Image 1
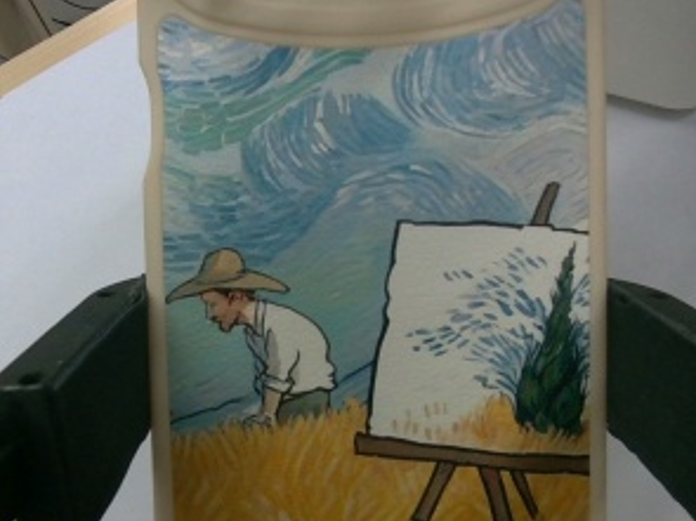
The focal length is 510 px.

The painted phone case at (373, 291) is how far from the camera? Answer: 0.079 m
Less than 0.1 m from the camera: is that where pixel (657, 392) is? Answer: Yes
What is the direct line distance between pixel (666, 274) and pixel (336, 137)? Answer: 0.174 m
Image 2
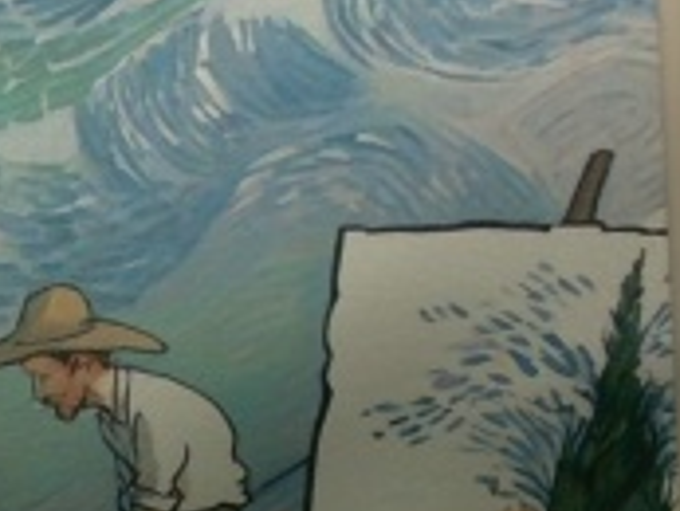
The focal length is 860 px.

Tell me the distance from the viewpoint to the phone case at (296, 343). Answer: 0.080 m
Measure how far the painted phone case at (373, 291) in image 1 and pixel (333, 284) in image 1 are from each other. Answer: 0.006 m
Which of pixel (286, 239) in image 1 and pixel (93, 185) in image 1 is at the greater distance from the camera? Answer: Pixel (93, 185) in image 1
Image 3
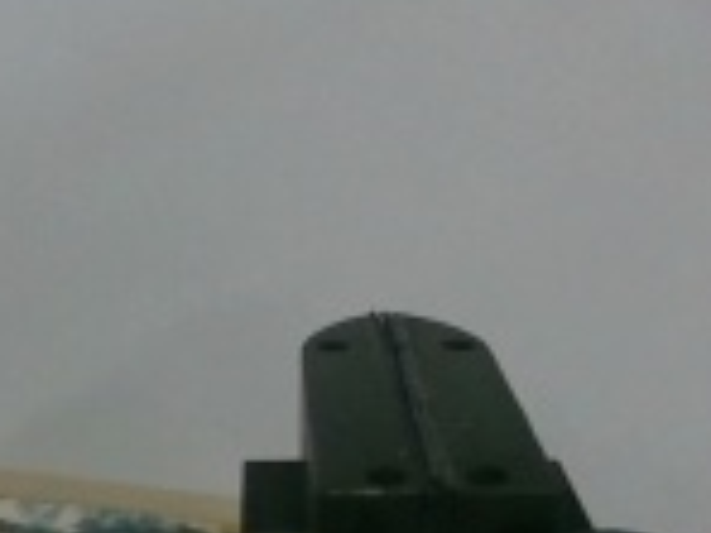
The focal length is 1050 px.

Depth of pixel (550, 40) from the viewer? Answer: 0.201 m
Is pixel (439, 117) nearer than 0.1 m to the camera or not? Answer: No
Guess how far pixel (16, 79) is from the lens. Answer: 0.177 m
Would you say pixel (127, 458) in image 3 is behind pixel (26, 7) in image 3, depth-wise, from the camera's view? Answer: No
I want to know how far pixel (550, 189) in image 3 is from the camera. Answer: 0.183 m
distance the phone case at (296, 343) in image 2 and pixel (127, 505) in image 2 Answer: 0.027 m
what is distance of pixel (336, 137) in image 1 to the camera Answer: 0.079 m
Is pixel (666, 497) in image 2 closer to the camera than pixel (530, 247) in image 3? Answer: Yes
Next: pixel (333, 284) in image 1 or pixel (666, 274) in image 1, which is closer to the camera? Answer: Pixel (333, 284) in image 1
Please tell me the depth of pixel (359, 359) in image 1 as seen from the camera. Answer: 0.079 m
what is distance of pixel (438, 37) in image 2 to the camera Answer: 0.093 m
